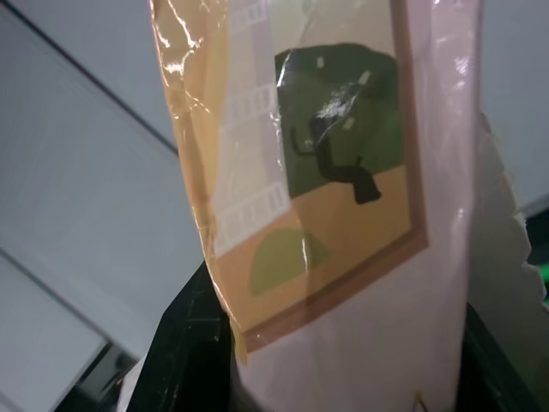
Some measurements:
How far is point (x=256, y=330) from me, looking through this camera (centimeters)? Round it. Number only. 6
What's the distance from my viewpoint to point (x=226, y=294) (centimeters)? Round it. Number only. 6
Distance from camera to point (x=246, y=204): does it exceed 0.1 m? No.
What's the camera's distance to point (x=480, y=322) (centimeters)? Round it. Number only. 7
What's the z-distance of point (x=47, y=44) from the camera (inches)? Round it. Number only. 35
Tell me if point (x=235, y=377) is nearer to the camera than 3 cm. No.
